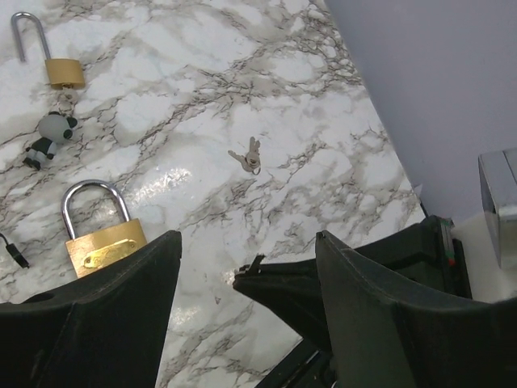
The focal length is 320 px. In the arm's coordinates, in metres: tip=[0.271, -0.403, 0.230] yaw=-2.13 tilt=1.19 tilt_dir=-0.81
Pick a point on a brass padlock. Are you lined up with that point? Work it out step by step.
Brass padlock: at (98, 250)
Going straight down, the gripper lands at: (147, 259)
Error right in the picture ≈ -0.049 m
Error up in the picture ≈ 0.006 m
Picture right, in the arm's axes = (cos(yaw), sin(yaw)) = (cos(-2.13), sin(-2.13)) = (-0.531, -0.848)
Picture up, in the arm's axes = (-sin(yaw), cos(yaw)) = (0.848, -0.531)
Move = error right × picture right + error up × picture up = -0.049 × (-0.531, -0.848) + 0.006 × (0.848, -0.531) = (0.031, 0.038) m
Goal = tip + move = (0.271, -0.403) + (0.031, 0.038) = (0.302, -0.365) m
Length of the move = √(0.031² + 0.038²) = 0.049 m
Lined up (within 0.02 m)? 0.049 ≥ 0.02, so no
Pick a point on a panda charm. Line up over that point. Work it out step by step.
Panda charm: at (54, 127)
Going straight down, the gripper lands at: (147, 259)
Error right in the picture ≈ -0.097 m
Error up in the picture ≈ 0.114 m
Picture right, in the arm's axes = (cos(yaw), sin(yaw)) = (cos(-2.13), sin(-2.13)) = (-0.531, -0.848)
Picture up, in the arm's axes = (-sin(yaw), cos(yaw)) = (0.848, -0.531)
Move = error right × picture right + error up × picture up = -0.097 × (-0.531, -0.848) + 0.114 × (0.848, -0.531) = (0.148, 0.022) m
Goal = tip + move = (0.271, -0.403) + (0.148, 0.022) = (0.419, -0.381) m
Length of the move = √(0.148² + 0.022²) = 0.150 m
Lined up to begin with (within 0.02 m)? 0.150 ≥ 0.02, so no
